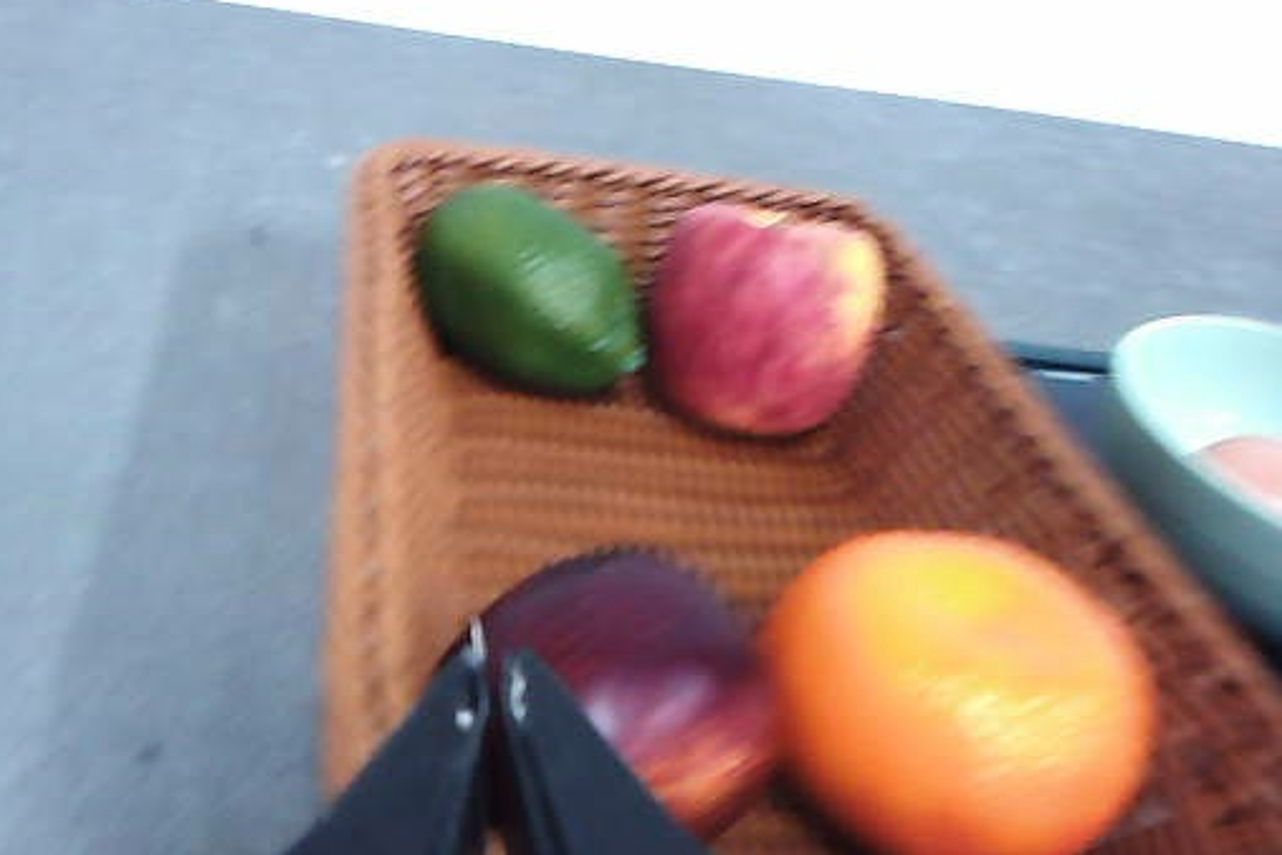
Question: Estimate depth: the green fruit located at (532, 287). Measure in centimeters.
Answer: 35.1 cm

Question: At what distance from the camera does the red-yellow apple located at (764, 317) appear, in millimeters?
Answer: 338 mm

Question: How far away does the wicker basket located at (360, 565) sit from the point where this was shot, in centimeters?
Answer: 22.7 cm

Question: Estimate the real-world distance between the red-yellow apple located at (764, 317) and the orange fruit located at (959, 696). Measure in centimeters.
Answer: 14.5 cm

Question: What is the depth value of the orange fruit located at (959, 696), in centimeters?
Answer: 22.0 cm

